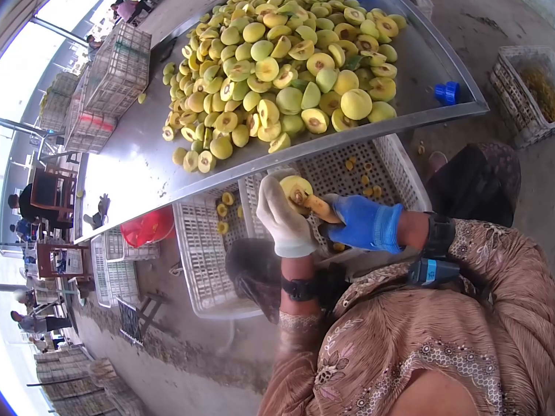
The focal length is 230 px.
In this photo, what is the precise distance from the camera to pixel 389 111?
385 mm

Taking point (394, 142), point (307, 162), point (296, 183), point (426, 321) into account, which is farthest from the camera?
point (307, 162)

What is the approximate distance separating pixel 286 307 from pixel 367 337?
0.455 ft

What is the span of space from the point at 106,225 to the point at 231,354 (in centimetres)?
90.3

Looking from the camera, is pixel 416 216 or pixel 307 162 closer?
pixel 416 216

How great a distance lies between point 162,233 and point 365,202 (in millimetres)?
995

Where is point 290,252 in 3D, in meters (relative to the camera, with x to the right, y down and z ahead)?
(0.017, 0.062, 0.307)

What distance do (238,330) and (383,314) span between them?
2.941 ft

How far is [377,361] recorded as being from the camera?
19.1 cm

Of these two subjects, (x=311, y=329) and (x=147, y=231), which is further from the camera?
(x=147, y=231)

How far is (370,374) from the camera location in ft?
0.583

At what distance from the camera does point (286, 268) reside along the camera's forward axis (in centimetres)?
32.2

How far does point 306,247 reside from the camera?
11.88 inches

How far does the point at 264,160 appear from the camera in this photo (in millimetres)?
475

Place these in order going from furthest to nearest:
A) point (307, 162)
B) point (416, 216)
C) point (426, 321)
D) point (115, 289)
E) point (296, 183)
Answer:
point (115, 289)
point (307, 162)
point (296, 183)
point (416, 216)
point (426, 321)

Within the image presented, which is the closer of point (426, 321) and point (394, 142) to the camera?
point (426, 321)

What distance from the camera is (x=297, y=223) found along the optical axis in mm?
288

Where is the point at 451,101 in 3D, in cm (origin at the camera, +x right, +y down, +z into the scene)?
(35.2, -22.0, 32.1)

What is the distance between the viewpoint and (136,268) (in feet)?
4.402

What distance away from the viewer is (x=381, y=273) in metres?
0.377

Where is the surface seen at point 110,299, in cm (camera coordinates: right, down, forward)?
(-108.2, 58.5, 106.4)

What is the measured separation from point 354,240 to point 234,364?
104.1cm

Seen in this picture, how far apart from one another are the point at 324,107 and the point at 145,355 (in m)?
1.864
